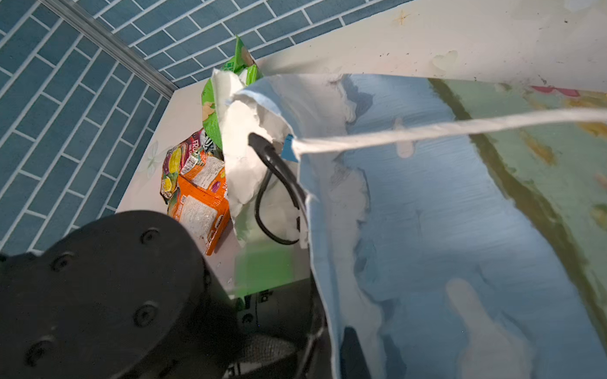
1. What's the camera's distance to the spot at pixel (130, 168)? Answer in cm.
About 80.1 cm
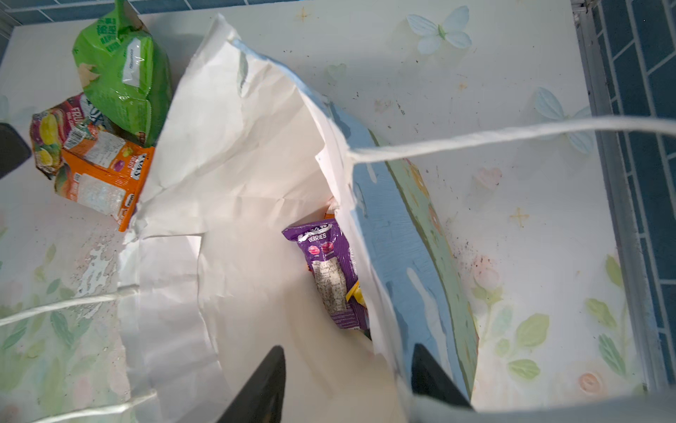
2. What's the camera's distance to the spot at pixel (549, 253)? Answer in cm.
About 33.3 cm
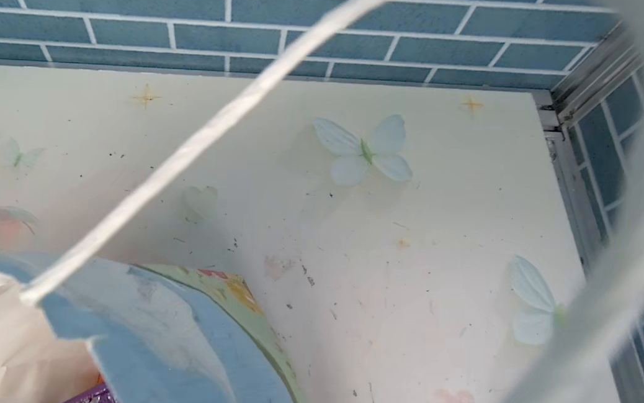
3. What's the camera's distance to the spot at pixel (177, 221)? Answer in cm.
About 40.8 cm
